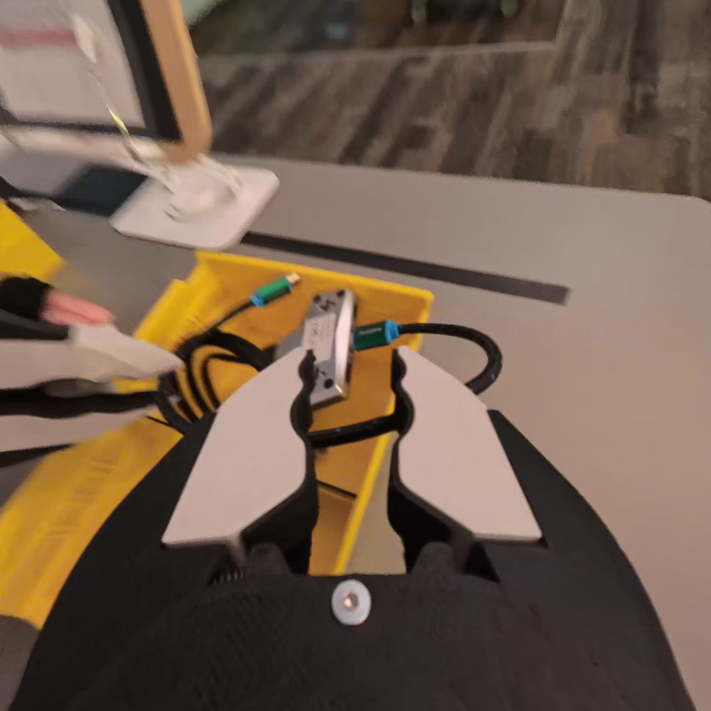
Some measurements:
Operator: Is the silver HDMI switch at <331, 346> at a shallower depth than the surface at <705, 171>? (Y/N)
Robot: Y.
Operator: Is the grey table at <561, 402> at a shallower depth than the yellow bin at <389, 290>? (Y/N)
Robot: N.
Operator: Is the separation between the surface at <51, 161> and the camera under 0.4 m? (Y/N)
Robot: N.
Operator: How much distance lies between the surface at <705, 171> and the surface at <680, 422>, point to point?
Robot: Approximately 169.7 cm.
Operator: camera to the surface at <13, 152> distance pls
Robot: Approximately 72.2 cm.
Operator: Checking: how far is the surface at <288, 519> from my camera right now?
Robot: Approximately 6.8 cm.
